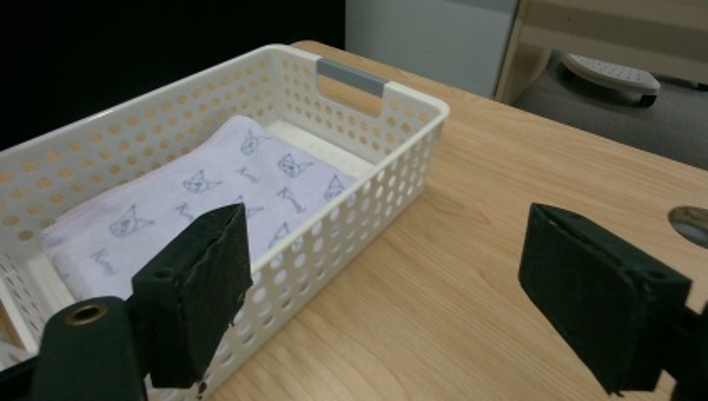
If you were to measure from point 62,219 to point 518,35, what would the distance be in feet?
4.512

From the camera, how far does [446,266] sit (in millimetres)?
267

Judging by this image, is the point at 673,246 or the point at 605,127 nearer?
the point at 673,246

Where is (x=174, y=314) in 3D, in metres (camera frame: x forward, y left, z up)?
(0.062, 0.031, -0.020)

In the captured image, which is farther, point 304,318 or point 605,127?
point 605,127

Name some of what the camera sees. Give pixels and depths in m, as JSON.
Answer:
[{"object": "towel", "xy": [226, 187], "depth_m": 0.296}, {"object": "basket", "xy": [401, 149], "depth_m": 0.233}, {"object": "worktop", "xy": [468, 216], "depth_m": 0.303}, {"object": "grey handle", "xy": [351, 77], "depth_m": 0.319}]

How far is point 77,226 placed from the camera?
0.905 ft

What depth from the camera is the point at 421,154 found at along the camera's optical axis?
0.872 feet

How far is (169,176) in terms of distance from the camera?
307mm

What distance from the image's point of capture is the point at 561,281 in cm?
8.0

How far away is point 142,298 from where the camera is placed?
6.2 centimetres

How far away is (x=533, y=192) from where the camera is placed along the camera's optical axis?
321 millimetres

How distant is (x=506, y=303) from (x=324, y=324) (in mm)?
123

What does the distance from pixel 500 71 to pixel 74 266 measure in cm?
141.1

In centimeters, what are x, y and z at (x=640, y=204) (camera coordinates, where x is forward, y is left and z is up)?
(30.8, -24.5, -0.4)

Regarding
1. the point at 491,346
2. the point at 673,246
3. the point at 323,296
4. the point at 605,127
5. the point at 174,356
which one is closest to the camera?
the point at 174,356

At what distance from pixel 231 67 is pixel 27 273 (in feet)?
0.755

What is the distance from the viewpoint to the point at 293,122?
0.401m
